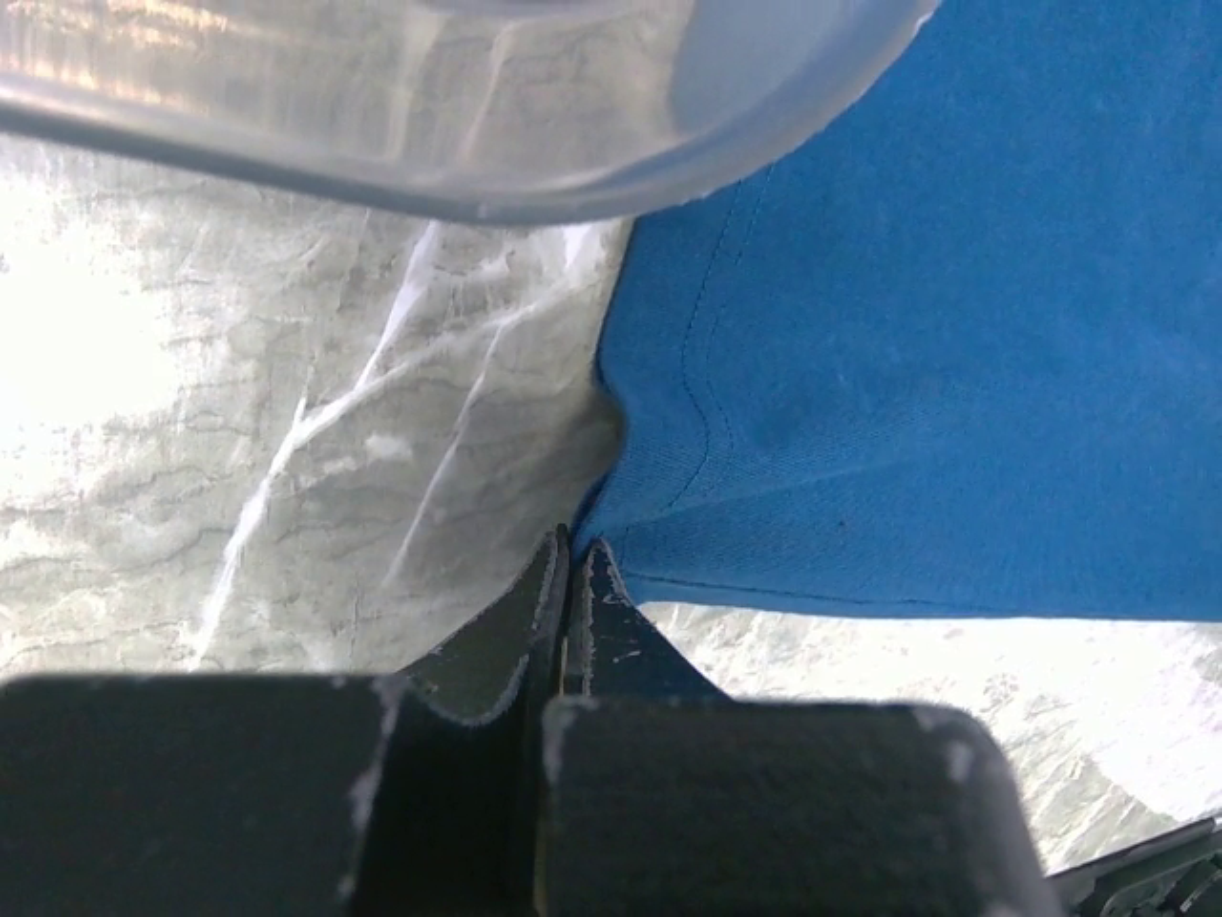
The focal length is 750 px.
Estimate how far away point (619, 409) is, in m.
0.163
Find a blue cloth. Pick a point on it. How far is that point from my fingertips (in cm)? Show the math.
Where the fingertips would meet: at (578, 552), depth: about 14.9 cm
Blue cloth: at (909, 367), depth: about 19.3 cm
Ahead = object depth - fingertip depth = 19.3 - 14.9 = 4.4 cm
Right of the fingertips: about 8.4 cm
Down from the fingertips: about -4.3 cm
Straight-line distance = sqrt(ahead^2 + right^2 + down^2) = sqrt(4.4^2 + 8.4^2 + (-4.3)^2) = 10.4 cm
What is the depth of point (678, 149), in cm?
14.8
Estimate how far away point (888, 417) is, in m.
0.194
